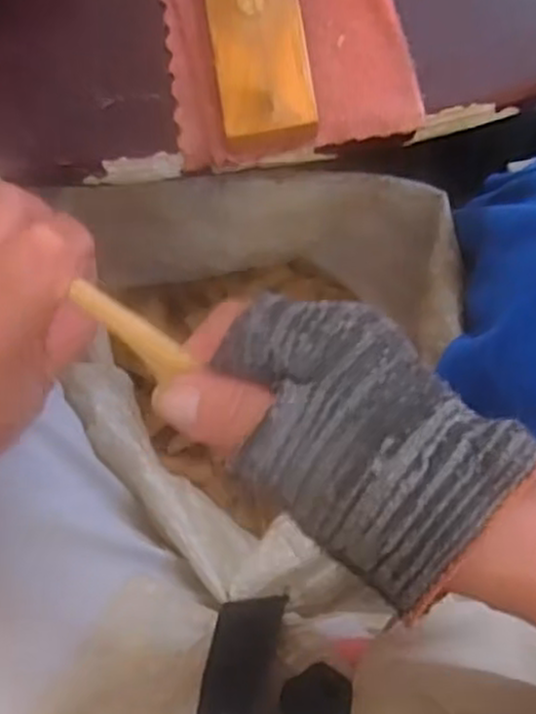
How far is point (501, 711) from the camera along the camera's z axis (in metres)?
0.277

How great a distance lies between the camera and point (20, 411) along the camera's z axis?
316 mm

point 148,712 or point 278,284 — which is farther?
point 278,284

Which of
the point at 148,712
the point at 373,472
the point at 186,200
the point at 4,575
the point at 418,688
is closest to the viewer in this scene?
the point at 373,472

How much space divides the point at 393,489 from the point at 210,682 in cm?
14.7

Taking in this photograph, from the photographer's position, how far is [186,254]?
1.867 feet

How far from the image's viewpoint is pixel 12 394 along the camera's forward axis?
0.309 meters

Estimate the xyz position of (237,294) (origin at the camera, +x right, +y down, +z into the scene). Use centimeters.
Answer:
(-2.5, -5.1, 64.5)

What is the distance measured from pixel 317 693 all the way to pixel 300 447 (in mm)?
105

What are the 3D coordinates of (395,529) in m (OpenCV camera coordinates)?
(0.035, 0.047, 0.210)

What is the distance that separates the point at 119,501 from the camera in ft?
1.539

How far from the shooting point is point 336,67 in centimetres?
40.5

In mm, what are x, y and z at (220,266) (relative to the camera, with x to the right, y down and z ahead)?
(-35, -67, 582)

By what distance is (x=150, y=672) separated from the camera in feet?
1.208

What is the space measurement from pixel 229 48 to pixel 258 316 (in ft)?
0.700

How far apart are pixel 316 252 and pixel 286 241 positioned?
42mm

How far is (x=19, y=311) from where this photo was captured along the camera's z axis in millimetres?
276

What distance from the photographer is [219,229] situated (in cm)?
53.5

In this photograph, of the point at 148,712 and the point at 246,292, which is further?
the point at 246,292

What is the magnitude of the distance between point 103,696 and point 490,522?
0.789 ft

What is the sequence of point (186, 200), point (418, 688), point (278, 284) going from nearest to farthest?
point (418, 688) → point (186, 200) → point (278, 284)

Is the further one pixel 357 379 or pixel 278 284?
pixel 278 284

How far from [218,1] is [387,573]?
0.304 m
